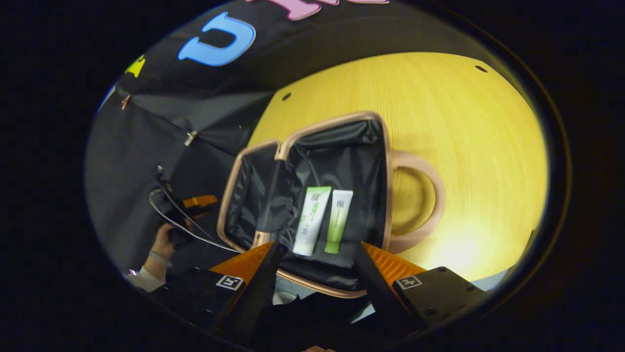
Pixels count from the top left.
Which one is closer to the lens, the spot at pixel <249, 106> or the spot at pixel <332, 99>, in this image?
The spot at pixel <332, 99>.
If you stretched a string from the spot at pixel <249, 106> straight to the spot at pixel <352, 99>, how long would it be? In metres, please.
0.612 m.
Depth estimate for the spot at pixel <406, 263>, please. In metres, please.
0.089 m.
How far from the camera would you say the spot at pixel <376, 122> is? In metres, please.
0.223 m.
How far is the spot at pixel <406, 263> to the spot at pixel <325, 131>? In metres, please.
0.287 m.
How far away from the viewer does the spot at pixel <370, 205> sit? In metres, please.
0.234 m.
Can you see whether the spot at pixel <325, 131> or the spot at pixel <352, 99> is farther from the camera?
The spot at pixel <352, 99>.
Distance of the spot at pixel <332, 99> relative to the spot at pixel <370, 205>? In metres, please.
0.391 m.
